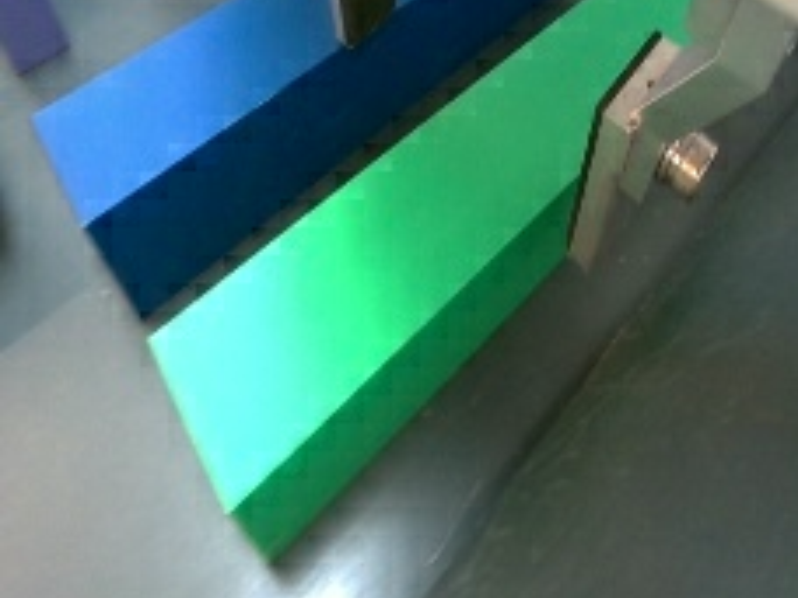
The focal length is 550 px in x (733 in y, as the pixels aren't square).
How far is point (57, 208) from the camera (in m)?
0.182
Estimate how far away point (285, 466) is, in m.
0.114
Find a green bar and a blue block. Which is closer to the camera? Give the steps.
Green bar: at (299, 365), depth: about 12.1 cm
Blue block: at (176, 155), depth: about 14.6 cm
Compare the depths: 12.1 < 14.6
Closer to the camera: green bar
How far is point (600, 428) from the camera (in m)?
0.136
